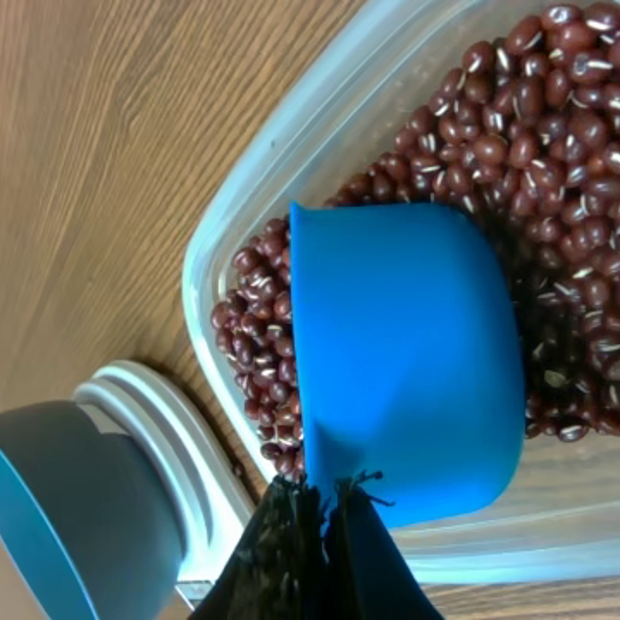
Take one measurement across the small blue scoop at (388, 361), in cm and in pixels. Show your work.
Real size ≈ 4.5 cm
Edges: (298, 370), (518, 350)
Apparent size = √((518 - 298)² + (370 - 350)²) = 221 px
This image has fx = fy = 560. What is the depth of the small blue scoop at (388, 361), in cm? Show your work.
Depth = focal length · real size / apparent size = 560 · 4.5 / 221 = 11.4 cm
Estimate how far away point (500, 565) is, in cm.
12.6
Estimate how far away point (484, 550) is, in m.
0.133
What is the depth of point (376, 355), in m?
0.107
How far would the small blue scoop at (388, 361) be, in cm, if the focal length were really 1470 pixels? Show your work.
Depth = focal length · real size / apparent size = 1470 · 4.5 / 221 = 29.9 cm
